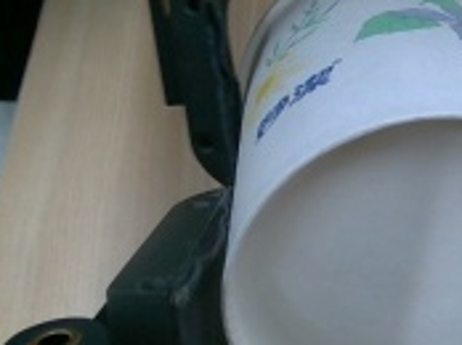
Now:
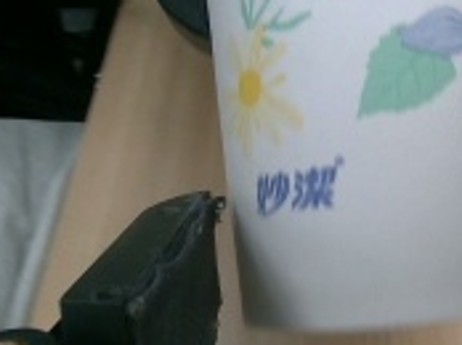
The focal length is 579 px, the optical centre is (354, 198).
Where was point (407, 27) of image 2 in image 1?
moved
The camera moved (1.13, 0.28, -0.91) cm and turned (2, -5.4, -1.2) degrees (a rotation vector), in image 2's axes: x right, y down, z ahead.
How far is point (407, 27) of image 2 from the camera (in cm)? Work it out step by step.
Same point in image 1: it moved, so can't triangulate
Estimated depth ≈ 9.0 cm
